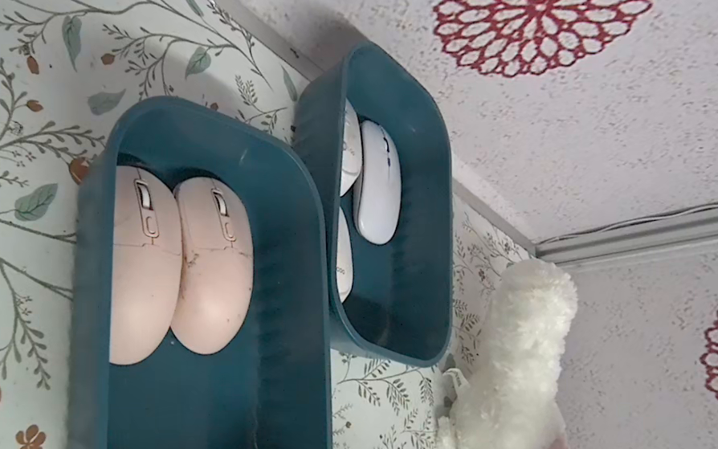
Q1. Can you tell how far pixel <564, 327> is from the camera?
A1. 52.6 cm

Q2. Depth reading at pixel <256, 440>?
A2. 36.8 cm

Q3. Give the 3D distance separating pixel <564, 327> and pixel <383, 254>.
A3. 17.7 cm

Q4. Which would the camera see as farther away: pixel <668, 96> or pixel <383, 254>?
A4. pixel <668, 96>

